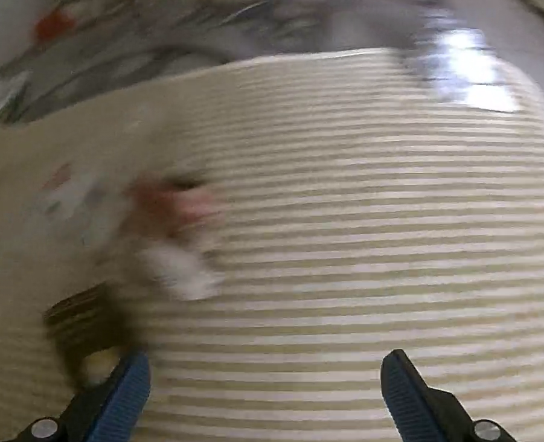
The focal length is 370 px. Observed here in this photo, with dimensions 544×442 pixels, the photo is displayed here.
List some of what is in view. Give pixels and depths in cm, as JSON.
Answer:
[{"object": "cloth", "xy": [355, 276], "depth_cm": 21.0}]

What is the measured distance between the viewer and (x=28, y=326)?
233mm

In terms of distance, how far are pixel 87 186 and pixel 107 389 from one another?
183 mm

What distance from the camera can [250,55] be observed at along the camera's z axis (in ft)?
1.21

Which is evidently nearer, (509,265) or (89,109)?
(509,265)

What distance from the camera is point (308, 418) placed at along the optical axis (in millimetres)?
170

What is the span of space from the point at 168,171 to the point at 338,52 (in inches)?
8.05

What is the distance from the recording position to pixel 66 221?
0.22 meters

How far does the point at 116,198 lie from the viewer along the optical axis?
0.935 ft

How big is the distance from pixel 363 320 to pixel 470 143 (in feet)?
0.54

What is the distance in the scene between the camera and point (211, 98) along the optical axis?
0.33 m

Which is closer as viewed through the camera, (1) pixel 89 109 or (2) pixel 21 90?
(1) pixel 89 109

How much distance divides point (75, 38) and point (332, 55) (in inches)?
20.47

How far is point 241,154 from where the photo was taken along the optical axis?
282mm

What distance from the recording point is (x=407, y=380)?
8.8cm

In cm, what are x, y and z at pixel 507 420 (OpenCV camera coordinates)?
(12.6, 10.1, 14.5)

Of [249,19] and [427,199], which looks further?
[249,19]

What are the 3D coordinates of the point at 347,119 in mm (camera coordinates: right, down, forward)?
(60, -82, 284)
